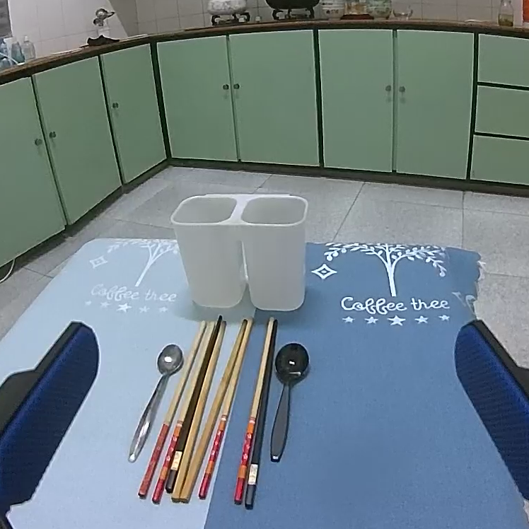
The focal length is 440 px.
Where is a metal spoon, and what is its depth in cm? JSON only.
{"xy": [169, 359], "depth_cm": 44.2}
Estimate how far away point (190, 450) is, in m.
0.336
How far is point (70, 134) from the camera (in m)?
1.759
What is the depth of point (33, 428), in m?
0.072
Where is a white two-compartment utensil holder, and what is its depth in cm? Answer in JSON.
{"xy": [242, 250], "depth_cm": 48.9}
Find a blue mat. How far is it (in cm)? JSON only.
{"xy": [382, 452], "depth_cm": 32.6}
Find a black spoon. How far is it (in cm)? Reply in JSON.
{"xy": [287, 399], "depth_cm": 38.8}
